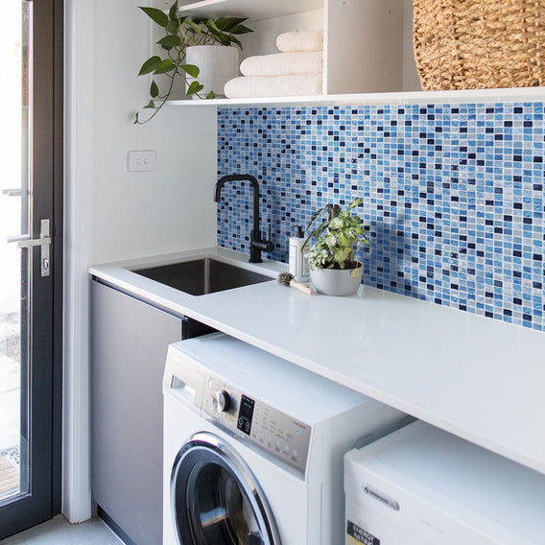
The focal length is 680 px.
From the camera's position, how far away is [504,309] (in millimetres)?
1897

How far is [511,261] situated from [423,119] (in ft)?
1.63

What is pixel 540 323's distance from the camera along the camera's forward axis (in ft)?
5.93

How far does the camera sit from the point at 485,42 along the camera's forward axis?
1502 millimetres

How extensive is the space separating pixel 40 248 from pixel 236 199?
80 cm

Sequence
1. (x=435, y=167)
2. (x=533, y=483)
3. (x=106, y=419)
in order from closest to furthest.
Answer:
(x=533, y=483) → (x=435, y=167) → (x=106, y=419)

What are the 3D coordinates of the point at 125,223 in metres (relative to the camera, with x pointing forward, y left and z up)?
(2.60, 0.56, 0.19)

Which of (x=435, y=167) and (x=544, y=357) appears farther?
(x=435, y=167)

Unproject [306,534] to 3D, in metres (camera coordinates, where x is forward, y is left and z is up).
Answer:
(1.50, -0.07, -0.57)

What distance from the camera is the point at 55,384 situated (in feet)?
8.31

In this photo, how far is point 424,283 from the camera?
6.88ft

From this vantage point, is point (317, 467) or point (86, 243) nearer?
point (317, 467)

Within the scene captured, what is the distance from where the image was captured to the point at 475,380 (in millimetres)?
1486

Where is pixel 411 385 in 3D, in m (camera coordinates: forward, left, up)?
(1.45, -0.29, -0.24)

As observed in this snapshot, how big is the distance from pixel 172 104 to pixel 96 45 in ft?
1.10

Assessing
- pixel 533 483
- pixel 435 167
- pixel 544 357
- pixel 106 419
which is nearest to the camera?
pixel 533 483

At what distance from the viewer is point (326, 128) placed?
2349mm

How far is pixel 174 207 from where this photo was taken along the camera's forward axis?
2.74m

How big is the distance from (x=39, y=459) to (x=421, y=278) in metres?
1.55

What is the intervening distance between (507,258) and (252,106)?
1.21 m

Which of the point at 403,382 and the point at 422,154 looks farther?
the point at 422,154

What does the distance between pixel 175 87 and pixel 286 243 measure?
0.74 m

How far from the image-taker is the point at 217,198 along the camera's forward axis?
2404 mm
